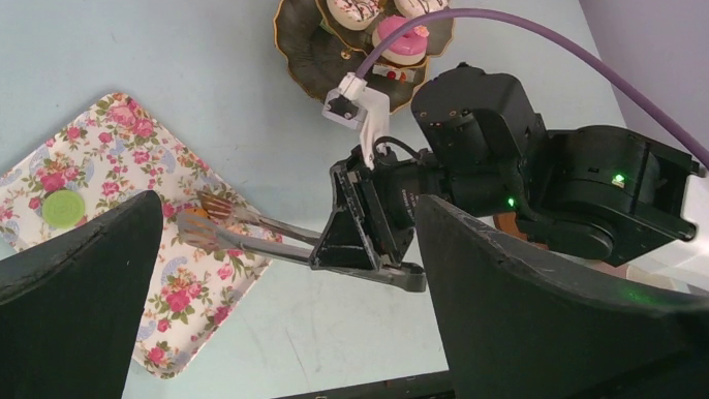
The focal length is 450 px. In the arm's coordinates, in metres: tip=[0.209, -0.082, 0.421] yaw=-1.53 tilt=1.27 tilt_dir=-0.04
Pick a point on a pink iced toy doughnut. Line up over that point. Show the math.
Pink iced toy doughnut: at (405, 52)
Where the gripper would land: (200, 292)
Gap right in the image ~ 0.213 m
Gap up in the image ~ 0.268 m
Image right, in the arm's axes = (cos(yaw), sin(yaw)) = (cos(-1.53), sin(-1.53)) = (0.041, -0.999)
Image up, in the arm's axes = (-sin(yaw), cos(yaw)) = (0.999, 0.041)
Move = gap right * image right + gap up * image up = 0.213 * (0.041, -0.999) + 0.268 * (0.999, 0.041) = (0.276, -0.202) m
Target = tip + move = (0.209, -0.082) + (0.276, -0.202) = (0.485, -0.284) m
Distance to move = sqrt(0.276**2 + (-0.202)**2) = 0.342 m
Already lined up (within 0.02 m)? 0.342 >= 0.02, so no
